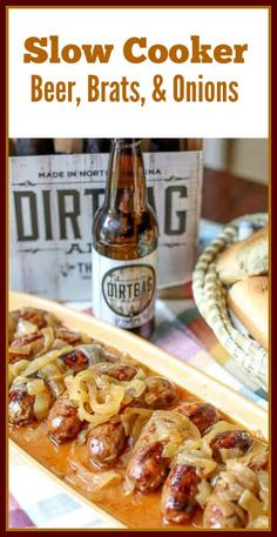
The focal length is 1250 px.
1. Which of these is closer to the viewer: the grilled bratwurst sausage at x=184, y=472 or the bread roll at x=251, y=306? Use a full sentence.
The nearer to the camera, of the grilled bratwurst sausage at x=184, y=472 and the bread roll at x=251, y=306, is the grilled bratwurst sausage.
2. Does the brown beer bottle at x=126, y=244 sit beyond the 2000 mm mark from the camera? Write 1 for yes and 0 for no.
0
3. How far does the grilled bratwurst sausage at x=184, y=472 sit from point x=68, y=150? Use a full sentence.
The actual distance between point x=68, y=150 and the grilled bratwurst sausage at x=184, y=472 is close to 393 mm.
4. Tell which is farther away: point x=196, y=387 or point x=36, y=261. Use a full sentence.
Between point x=196, y=387 and point x=36, y=261, the greater distance from the camera belongs to point x=36, y=261.
5. Along the viewing direction, how far away is point x=68, y=150? Use a full sentence.
The camera's distance to point x=68, y=150 comes out to 1247 mm.
6. What depth would a depth sensor at the camera report for the basket of bread at x=237, y=293? Use a full sentence.
From where the picture was taken, the basket of bread at x=237, y=293 is about 1196 mm away.
